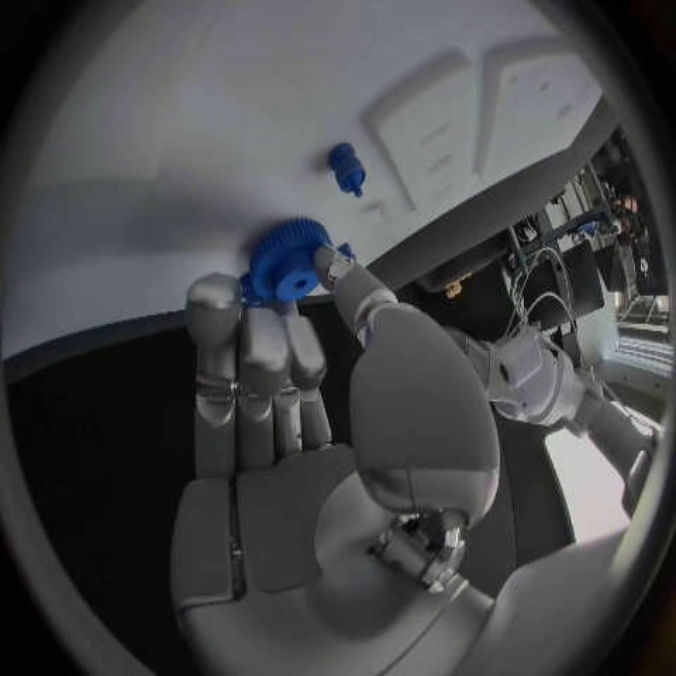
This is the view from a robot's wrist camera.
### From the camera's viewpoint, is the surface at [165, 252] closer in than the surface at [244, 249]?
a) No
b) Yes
b

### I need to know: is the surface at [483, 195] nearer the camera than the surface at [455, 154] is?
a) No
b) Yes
a

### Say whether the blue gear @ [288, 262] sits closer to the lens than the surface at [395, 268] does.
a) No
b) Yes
b

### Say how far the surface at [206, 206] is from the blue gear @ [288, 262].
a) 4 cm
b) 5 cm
b

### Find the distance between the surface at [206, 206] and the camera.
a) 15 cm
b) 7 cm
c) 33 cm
b

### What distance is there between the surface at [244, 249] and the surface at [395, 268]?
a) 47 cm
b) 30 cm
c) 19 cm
b

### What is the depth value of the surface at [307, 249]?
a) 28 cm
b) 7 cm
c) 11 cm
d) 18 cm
c

